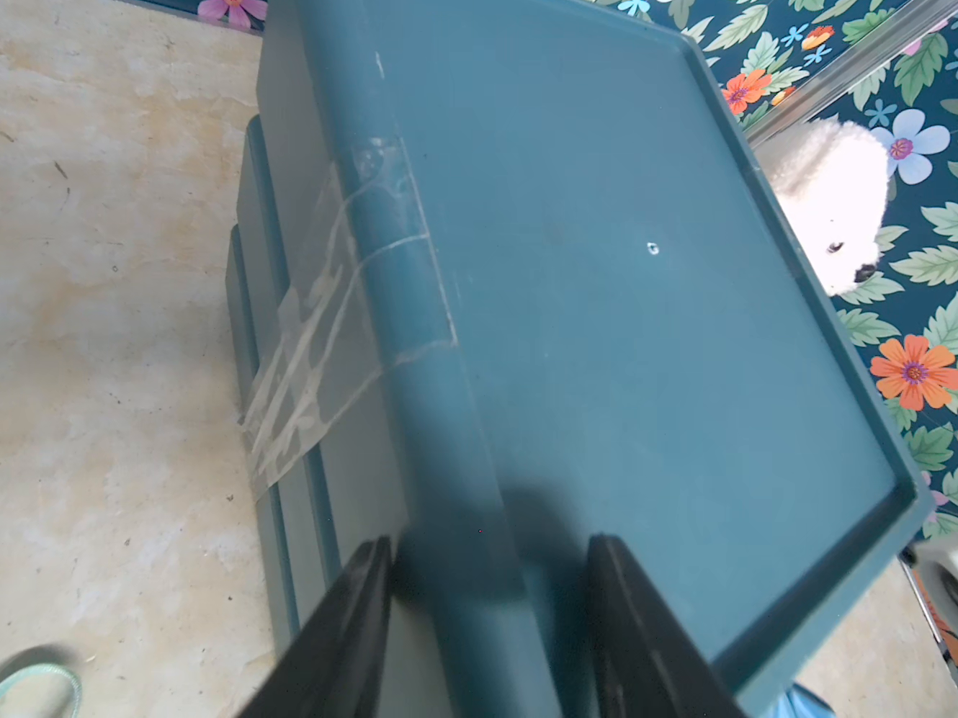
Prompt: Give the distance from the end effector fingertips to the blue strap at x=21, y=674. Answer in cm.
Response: 24

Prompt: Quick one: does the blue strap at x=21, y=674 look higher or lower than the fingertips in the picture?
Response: lower

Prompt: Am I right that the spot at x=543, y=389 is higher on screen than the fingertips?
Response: yes

